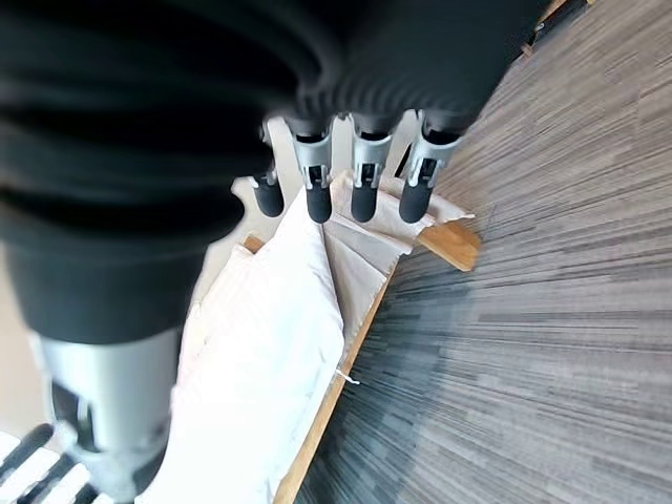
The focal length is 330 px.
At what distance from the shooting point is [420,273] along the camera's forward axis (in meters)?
1.269

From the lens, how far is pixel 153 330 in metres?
0.062

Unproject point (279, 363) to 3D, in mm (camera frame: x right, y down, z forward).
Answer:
(-95, 226, 780)

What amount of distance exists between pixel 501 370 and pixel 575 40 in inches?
47.12

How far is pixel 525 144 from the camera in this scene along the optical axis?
111.1cm

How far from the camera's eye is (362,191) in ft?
0.576

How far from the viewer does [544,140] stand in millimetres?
1036

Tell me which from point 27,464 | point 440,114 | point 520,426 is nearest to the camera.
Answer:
point 440,114

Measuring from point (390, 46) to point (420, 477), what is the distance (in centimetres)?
96.6

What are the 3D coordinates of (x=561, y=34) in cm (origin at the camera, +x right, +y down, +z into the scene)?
(91.5, -88.8, 124.8)

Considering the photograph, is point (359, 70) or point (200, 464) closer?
point (359, 70)

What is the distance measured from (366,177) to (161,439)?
13.9cm

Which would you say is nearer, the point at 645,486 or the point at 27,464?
the point at 27,464

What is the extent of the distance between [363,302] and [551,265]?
0.458 meters

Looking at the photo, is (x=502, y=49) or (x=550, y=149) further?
(x=550, y=149)

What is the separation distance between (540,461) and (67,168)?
79.6cm

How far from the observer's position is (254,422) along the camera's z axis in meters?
0.748

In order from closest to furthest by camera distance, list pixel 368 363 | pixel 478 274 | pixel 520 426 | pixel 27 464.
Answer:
pixel 27 464
pixel 520 426
pixel 478 274
pixel 368 363

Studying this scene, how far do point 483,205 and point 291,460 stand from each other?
98.6cm

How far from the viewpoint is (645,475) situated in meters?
0.467

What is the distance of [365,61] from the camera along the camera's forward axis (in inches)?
2.61

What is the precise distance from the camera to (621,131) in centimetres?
80.3

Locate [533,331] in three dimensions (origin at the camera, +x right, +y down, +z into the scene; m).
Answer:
(0.479, 0.142, 0.746)
